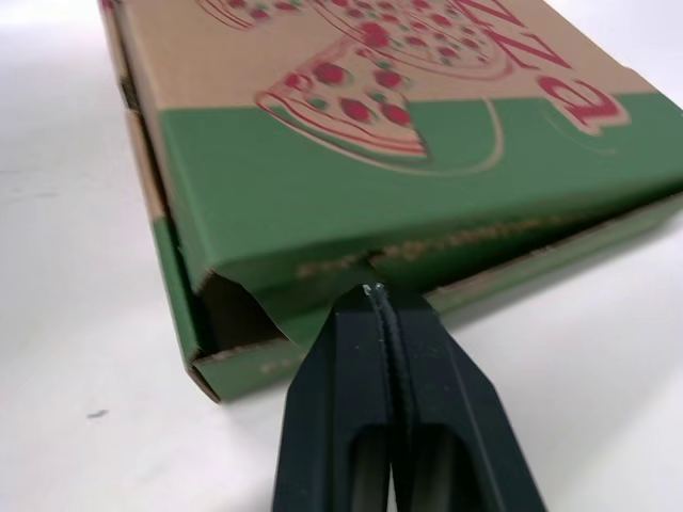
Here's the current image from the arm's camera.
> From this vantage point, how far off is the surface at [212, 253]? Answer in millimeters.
79 millimeters
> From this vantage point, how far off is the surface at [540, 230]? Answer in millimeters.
140 millimeters
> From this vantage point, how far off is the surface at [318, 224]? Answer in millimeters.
89 millimeters
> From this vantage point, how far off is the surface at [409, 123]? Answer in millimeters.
121 millimeters
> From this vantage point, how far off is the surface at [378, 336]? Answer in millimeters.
74 millimeters
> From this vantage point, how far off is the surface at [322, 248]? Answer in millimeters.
88 millimeters
